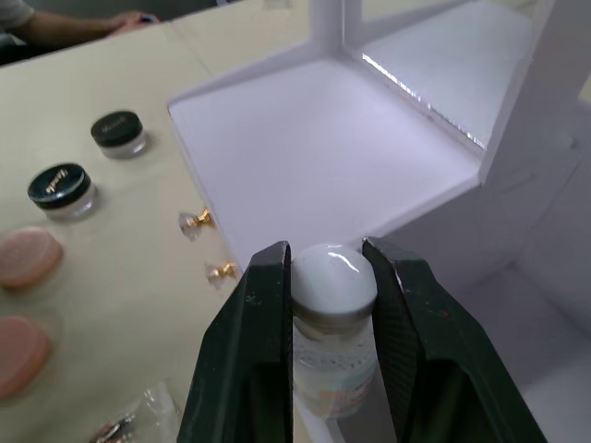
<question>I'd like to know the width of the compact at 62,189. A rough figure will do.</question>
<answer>2 inches</answer>
